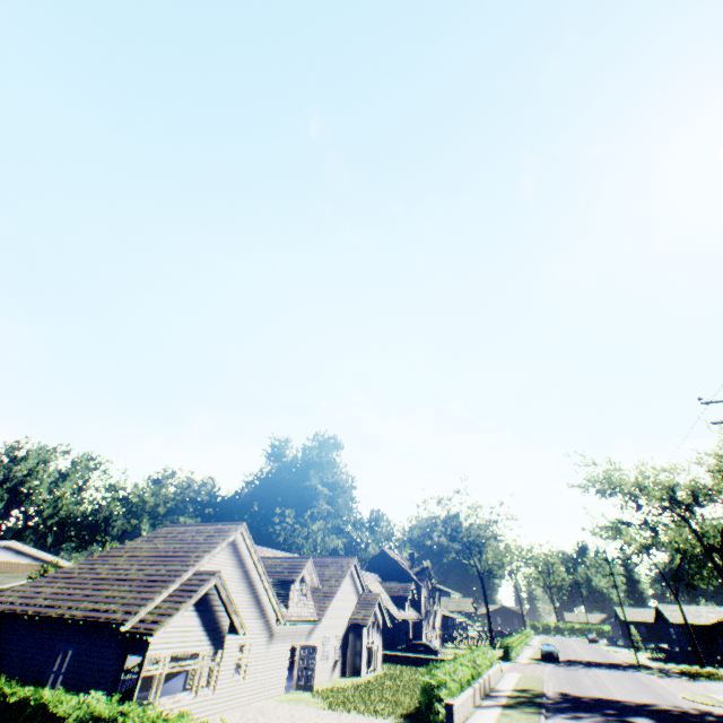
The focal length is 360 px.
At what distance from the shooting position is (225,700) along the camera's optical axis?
1705 cm

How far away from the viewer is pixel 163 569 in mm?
16484

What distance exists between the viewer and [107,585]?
1616 centimetres

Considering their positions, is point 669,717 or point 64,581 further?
point 669,717

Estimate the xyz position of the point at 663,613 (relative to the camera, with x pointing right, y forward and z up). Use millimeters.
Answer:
(44723, 53500, -37366)

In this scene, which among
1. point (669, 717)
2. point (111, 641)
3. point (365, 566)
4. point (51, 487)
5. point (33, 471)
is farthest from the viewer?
point (51, 487)

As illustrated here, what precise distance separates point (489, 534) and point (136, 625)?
5863 cm

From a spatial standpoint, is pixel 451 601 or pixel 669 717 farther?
pixel 451 601

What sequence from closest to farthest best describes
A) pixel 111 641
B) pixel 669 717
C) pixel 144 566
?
pixel 111 641, pixel 144 566, pixel 669 717

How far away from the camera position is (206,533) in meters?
19.3

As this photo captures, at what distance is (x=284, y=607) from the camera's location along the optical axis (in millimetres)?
22750

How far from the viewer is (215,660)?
16.0m

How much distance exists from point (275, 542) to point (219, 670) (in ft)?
184

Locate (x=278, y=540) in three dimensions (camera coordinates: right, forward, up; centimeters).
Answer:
(-1410, 6138, -3040)

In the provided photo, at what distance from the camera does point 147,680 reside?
17344mm

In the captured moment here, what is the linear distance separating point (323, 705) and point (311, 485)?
53090 millimetres

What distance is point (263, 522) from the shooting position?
64.3 metres

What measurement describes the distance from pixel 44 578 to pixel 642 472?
50.2 m

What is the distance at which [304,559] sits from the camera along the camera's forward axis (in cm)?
2481

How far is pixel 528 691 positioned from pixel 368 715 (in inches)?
543

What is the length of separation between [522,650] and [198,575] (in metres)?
57.4

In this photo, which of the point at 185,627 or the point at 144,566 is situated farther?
the point at 144,566

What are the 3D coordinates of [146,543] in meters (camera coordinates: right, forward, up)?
(-11.74, 19.72, -9.95)
